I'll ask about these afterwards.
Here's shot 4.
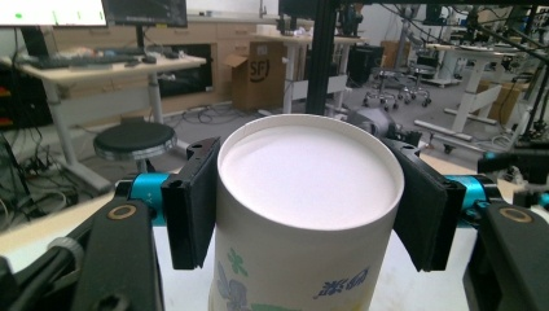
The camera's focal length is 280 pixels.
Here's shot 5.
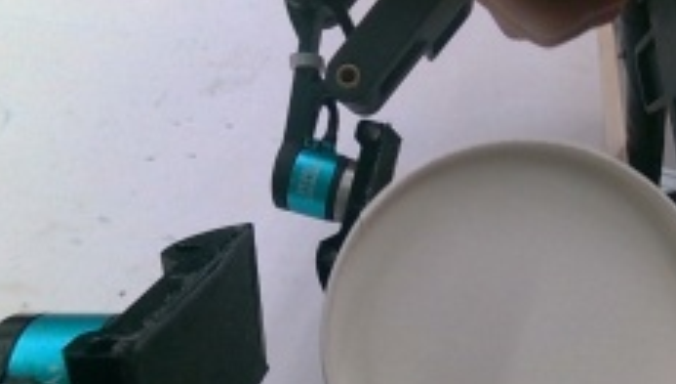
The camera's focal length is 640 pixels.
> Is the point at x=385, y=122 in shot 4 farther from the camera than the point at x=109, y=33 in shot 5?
yes
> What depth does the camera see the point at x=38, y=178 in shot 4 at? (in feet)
~5.1 ft
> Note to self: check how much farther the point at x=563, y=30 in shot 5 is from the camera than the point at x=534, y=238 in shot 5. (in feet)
~0.3 ft
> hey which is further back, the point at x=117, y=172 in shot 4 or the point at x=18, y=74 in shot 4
the point at x=18, y=74 in shot 4
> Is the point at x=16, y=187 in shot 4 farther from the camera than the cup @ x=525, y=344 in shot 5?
yes
